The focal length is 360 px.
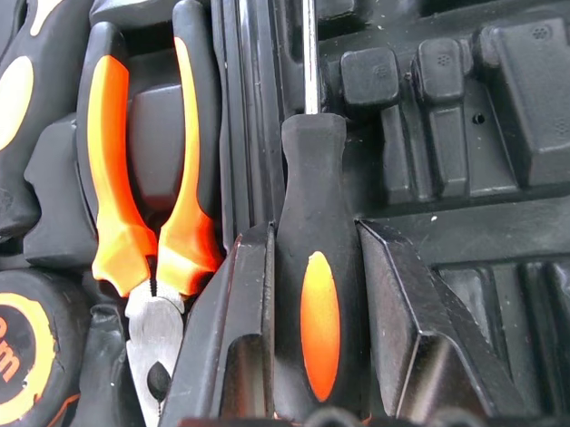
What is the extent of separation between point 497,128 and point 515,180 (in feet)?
0.06

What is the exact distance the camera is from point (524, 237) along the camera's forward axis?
109 millimetres

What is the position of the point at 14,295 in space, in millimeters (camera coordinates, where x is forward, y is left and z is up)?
(124, 95, -29)

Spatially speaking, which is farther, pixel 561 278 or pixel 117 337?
pixel 117 337

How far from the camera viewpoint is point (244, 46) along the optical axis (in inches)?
4.62

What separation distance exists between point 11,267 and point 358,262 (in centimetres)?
13.3

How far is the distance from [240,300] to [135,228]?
0.227 feet

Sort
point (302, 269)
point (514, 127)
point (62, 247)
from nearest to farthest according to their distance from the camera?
point (302, 269), point (514, 127), point (62, 247)

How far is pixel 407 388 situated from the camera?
6.1 cm

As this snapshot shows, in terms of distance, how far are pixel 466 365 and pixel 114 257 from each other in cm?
10.4

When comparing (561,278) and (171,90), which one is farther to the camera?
(171,90)

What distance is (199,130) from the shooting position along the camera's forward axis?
0.12 metres

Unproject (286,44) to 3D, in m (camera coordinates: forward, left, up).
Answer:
(0.120, 0.000, 0.057)

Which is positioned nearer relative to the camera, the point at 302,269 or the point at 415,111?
the point at 302,269

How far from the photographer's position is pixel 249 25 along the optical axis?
4.66 inches

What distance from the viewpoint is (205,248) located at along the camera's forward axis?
11.2 cm

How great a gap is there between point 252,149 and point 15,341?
104 mm

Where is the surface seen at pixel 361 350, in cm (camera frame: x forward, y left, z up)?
(7.5, -1.6, -2.9)

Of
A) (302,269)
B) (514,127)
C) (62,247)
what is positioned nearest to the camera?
(302,269)

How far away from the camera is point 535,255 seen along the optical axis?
0.11 metres

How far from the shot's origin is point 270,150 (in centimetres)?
11.0

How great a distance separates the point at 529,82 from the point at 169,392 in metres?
0.12

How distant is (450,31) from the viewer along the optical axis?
12.5cm
